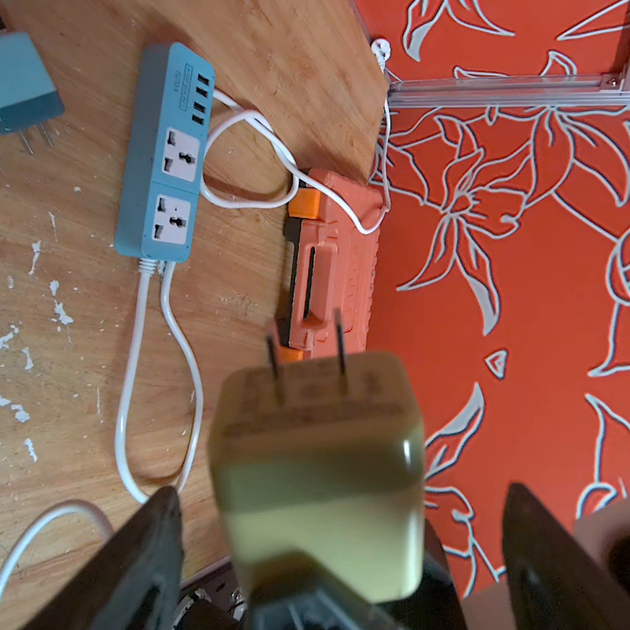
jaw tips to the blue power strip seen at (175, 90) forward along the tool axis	28.9 cm
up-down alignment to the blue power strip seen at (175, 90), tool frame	Up 5.3 cm
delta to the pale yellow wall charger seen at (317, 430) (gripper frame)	Left 0.4 cm / up 3.0 cm / back 0.8 cm
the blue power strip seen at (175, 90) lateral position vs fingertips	Left 12.7 cm
